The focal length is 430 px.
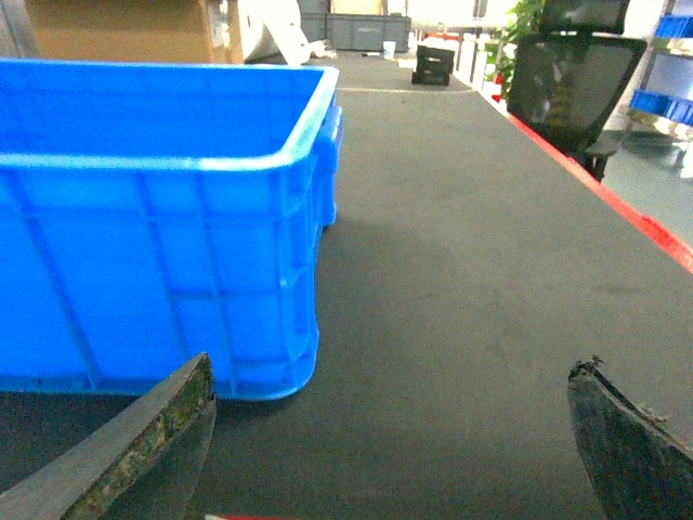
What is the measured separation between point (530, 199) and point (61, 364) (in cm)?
59.3

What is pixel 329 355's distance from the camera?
13.22 inches

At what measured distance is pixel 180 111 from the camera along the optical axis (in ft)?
1.627

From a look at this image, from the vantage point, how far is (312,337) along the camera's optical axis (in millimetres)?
312

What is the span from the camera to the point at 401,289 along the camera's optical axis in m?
0.417

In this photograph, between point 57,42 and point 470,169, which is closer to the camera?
point 470,169

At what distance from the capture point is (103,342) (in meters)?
0.268

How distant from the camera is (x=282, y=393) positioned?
0.290 meters

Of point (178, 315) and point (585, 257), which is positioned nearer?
point (178, 315)

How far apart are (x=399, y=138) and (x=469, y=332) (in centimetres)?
64.4

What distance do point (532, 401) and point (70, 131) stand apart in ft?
1.850

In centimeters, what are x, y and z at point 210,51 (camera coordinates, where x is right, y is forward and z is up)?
(-35.5, 107.0, 53.8)

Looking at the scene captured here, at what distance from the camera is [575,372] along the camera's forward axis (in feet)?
0.321

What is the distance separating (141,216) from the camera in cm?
22.0

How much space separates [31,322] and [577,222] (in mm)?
584

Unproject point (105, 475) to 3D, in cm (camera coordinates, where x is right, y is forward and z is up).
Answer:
(-3.7, 6.4, -3.0)

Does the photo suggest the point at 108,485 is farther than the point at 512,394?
No
